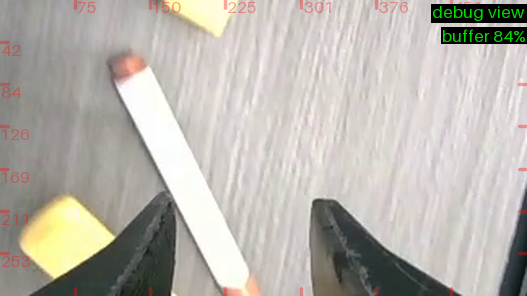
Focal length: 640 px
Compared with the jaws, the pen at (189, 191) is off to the left.
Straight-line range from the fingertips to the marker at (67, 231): 90 millimeters.
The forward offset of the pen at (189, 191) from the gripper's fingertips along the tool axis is 49 millimeters.
